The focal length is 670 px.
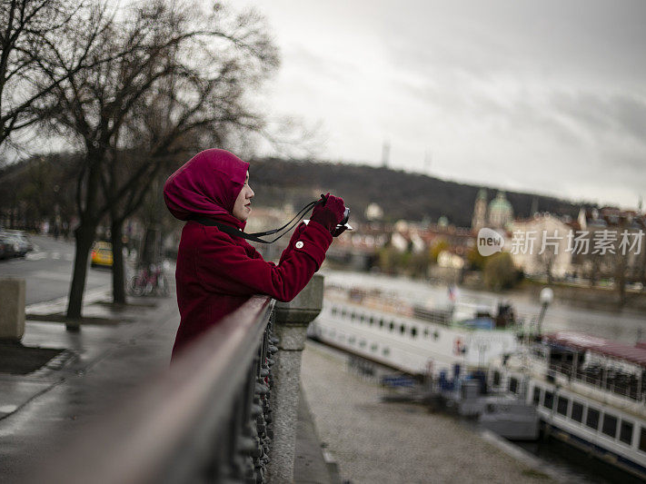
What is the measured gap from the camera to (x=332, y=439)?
25.2m

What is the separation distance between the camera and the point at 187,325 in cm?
278

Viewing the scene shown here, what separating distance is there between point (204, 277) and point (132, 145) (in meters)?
17.6

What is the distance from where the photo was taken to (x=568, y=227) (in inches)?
459

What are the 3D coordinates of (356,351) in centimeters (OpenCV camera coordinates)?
(231, 758, 4631)

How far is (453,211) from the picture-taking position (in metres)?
74.5

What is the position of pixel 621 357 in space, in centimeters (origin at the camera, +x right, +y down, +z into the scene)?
(1065, 411, 2405)

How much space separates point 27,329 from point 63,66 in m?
5.85

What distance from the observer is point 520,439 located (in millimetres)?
28646

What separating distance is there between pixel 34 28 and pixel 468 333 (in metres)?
30.3

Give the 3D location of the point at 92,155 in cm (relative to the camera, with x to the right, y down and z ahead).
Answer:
(-465, -174, 1347)

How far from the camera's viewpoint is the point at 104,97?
12.8 m

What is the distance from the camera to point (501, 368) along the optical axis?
33.5 meters

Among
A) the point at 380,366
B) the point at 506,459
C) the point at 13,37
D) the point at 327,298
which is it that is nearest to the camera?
the point at 13,37

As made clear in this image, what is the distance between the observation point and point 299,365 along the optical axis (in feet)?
16.5

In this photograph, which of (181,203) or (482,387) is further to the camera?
(482,387)

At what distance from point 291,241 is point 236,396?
1.69 m

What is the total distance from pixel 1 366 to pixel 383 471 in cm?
1545

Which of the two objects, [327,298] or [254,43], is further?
[327,298]

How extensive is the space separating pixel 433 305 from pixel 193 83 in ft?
94.4

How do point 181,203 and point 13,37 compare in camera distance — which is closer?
point 181,203

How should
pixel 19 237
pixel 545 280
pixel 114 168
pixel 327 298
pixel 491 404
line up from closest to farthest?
pixel 545 280
pixel 19 237
pixel 114 168
pixel 491 404
pixel 327 298

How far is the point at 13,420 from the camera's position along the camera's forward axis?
260 inches
